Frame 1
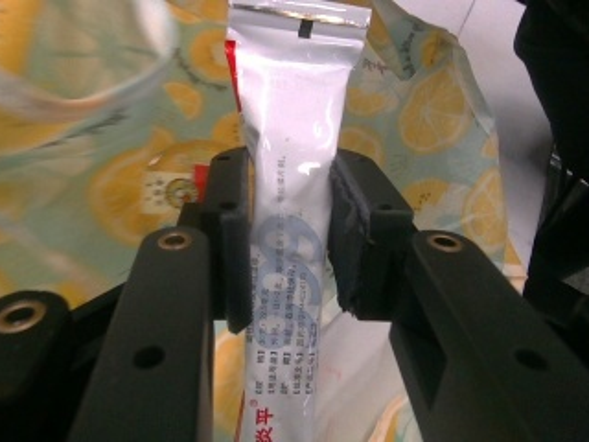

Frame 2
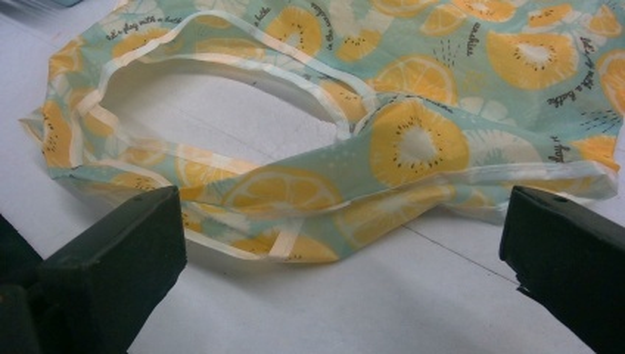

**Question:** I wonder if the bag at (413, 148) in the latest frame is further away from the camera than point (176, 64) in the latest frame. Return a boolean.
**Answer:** False

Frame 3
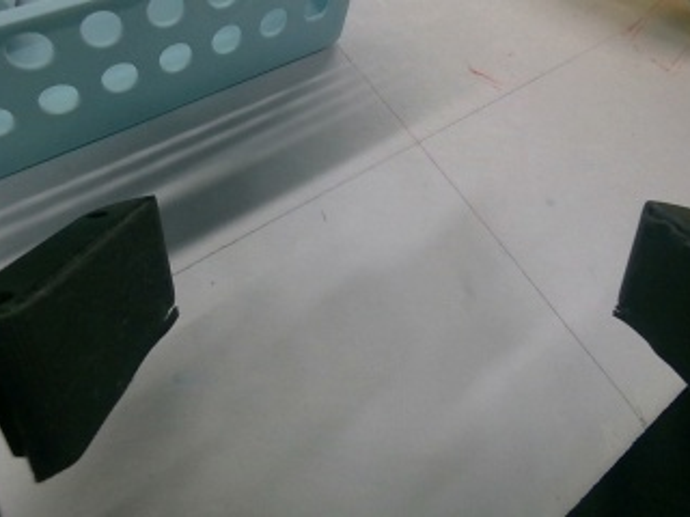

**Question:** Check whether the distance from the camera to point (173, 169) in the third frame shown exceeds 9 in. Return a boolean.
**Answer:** False

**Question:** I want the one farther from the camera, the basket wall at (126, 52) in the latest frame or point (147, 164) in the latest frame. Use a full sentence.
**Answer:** Between the basket wall at (126, 52) in the latest frame and point (147, 164) in the latest frame, the more distant from the lens is point (147, 164) in the latest frame.

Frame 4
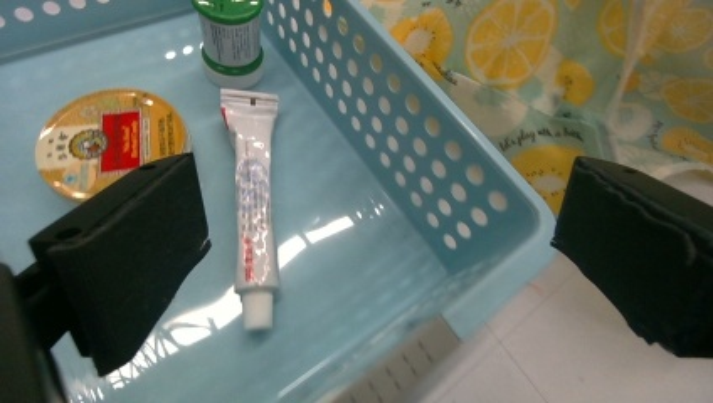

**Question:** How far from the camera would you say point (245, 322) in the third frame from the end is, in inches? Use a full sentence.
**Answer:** The depth of point (245, 322) in the third frame from the end is 5 in.

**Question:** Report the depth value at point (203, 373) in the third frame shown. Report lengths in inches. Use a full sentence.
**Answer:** From the look of it, point (203, 373) in the third frame shown is 5 in from the camera.

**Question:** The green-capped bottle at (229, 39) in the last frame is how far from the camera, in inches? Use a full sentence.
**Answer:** Along the camera's viewing axis, the green-capped bottle at (229, 39) in the last frame is 8 in out.

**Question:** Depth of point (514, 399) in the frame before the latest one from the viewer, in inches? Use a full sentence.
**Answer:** The z-distance from the camera to point (514, 399) in the frame before the latest one is 5 in.

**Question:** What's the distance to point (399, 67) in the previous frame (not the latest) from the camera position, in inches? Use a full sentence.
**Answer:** Measured from the camera, point (399, 67) in the previous frame (not the latest) is 6 in away.

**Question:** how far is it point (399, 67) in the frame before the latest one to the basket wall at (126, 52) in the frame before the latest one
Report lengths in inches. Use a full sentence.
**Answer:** A string stretched from point (399, 67) in the frame before the latest one to the basket wall at (126, 52) in the frame before the latest one would measure 4 in.

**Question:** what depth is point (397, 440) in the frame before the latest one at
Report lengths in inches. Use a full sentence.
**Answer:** The camera's distance to point (397, 440) in the frame before the latest one comes out to 5 in.

